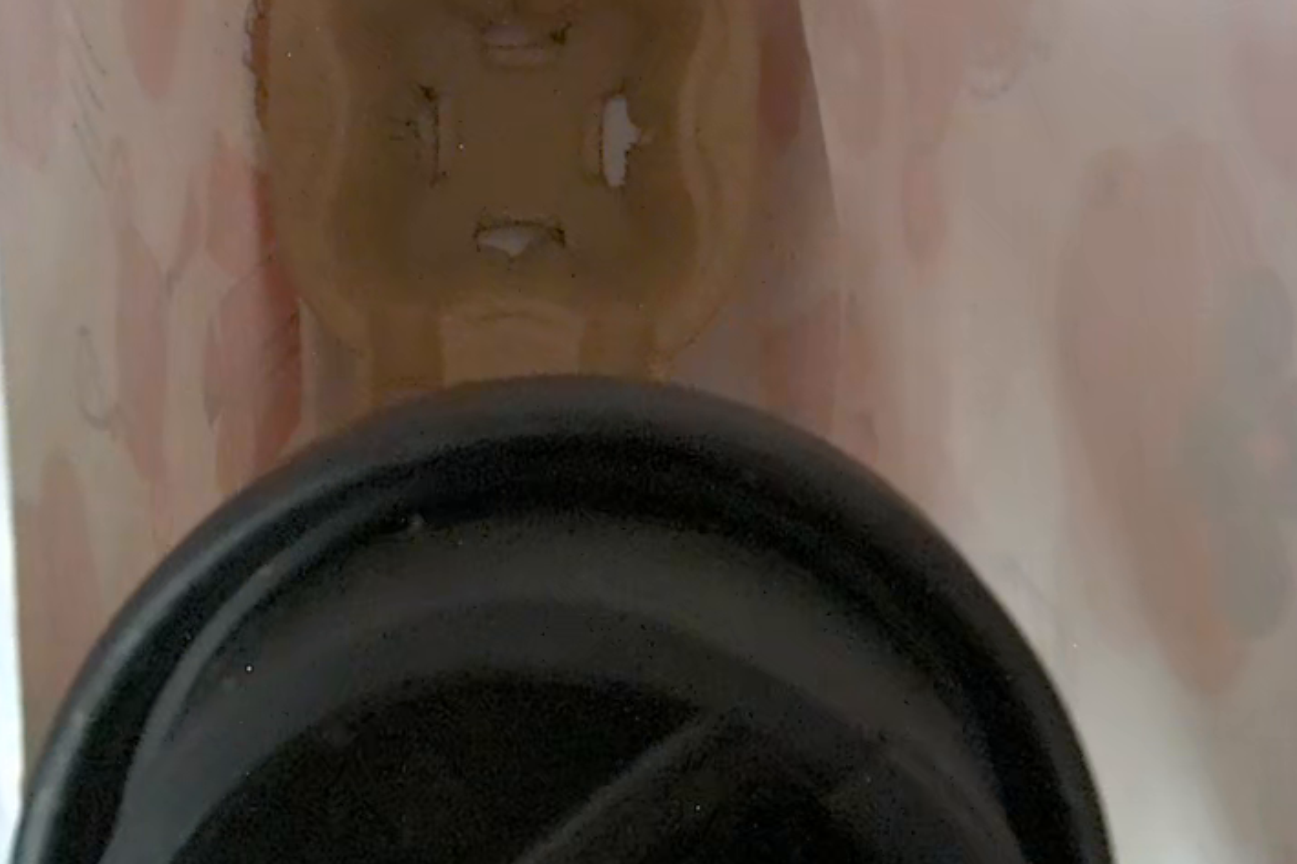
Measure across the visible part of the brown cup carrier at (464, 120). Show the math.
Physical size ≈ 10.7 cm
Endpoints: (268, 137), (756, 96)
Apparent size = √((756 − 268)² + (137 − 96)²) = 490 px
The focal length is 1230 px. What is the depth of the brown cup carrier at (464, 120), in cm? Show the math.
Depth = focal length × physical size / apparent size = 1230 × 10.7 / 490 = 26.9 cm
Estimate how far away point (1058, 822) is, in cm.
9.2
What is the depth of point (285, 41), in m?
0.27
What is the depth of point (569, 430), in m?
0.09
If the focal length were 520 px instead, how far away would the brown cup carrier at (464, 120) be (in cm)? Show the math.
Depth = focal length × physical size / apparent size = 520 × 10.7 / 490 = 11.4 cm
